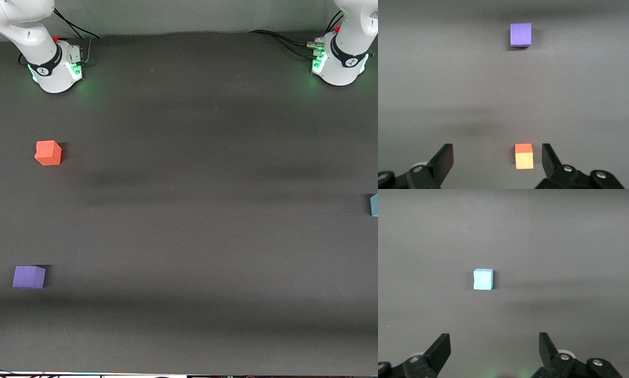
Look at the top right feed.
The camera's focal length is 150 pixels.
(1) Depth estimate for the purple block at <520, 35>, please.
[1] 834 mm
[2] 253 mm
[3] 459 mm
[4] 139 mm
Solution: [3] 459 mm
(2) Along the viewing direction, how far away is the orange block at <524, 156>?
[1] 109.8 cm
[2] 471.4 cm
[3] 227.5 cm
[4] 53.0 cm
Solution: [4] 53.0 cm
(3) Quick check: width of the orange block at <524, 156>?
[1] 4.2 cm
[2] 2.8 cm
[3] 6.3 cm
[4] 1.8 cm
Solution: [3] 6.3 cm
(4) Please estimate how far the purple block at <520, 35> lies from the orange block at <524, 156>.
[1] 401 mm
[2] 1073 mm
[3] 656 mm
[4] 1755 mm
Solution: [1] 401 mm
